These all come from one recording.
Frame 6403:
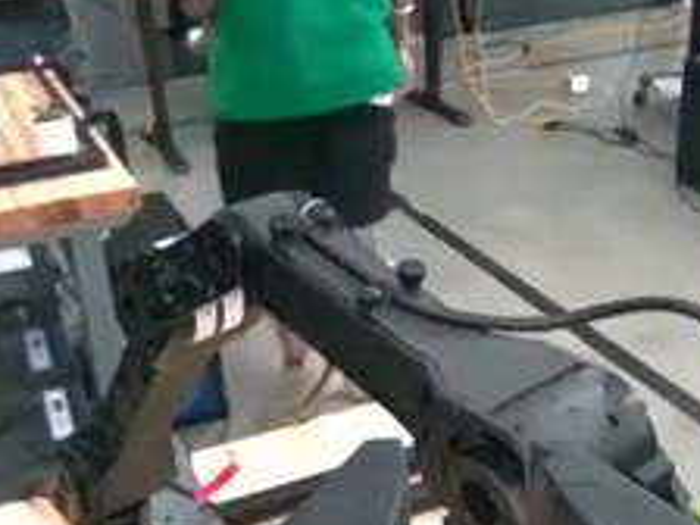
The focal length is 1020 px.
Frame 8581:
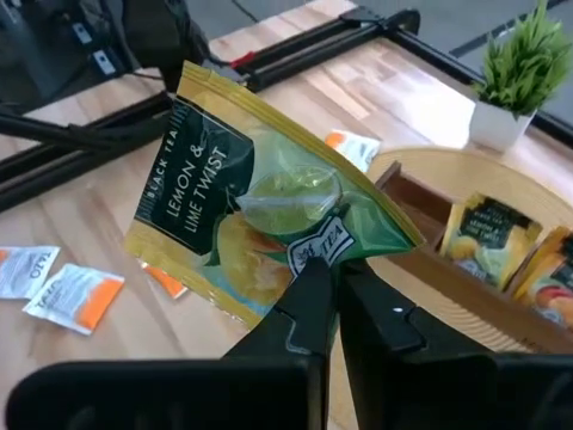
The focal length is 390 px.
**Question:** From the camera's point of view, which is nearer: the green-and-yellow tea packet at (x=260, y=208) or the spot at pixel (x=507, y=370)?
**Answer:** The spot at pixel (x=507, y=370).

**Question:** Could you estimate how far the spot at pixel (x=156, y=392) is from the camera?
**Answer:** 0.04 metres.

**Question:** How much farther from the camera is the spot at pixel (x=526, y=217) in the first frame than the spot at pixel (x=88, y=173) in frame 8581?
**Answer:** 3.23 metres.

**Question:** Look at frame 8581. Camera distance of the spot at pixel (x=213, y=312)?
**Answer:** 0.40 metres.

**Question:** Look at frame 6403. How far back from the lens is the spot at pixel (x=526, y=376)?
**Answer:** 0.39 metres.

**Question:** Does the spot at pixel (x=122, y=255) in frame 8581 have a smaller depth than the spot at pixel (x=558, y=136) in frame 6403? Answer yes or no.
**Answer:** Yes.

